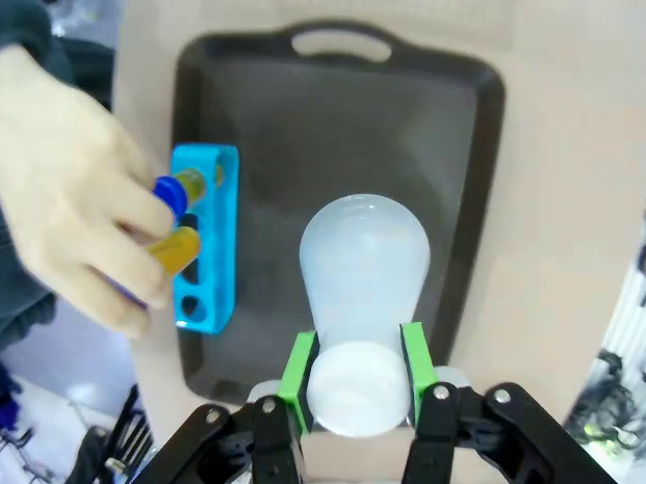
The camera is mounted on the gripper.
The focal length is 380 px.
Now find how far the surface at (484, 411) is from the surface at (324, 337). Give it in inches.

around 2.9in

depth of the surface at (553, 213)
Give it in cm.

around 33.0cm

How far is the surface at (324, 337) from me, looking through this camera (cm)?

around 15.1cm

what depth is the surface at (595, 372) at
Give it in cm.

around 53.5cm

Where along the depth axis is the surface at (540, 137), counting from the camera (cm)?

around 30.9cm

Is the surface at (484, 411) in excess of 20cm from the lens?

nope

